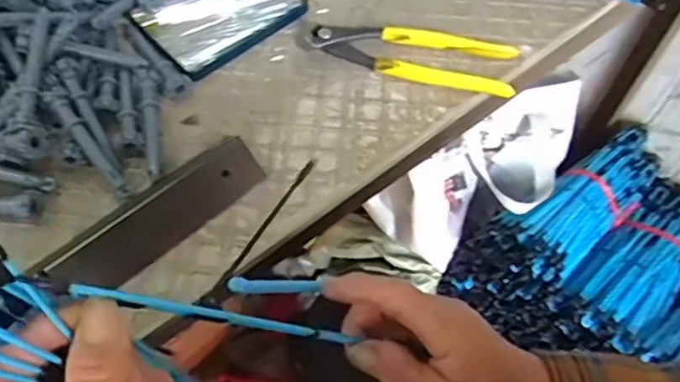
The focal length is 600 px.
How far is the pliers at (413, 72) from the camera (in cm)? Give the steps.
Edge pixels: (315, 24), (517, 57)
Actual size across the view ≈ 16.6 cm
Apparent size = √((517 − 315)² + (57 − 24)²) = 205 px
Distance = focal length × actual size / apparent size = 600 × 16.6 / 205 = 48.6 cm
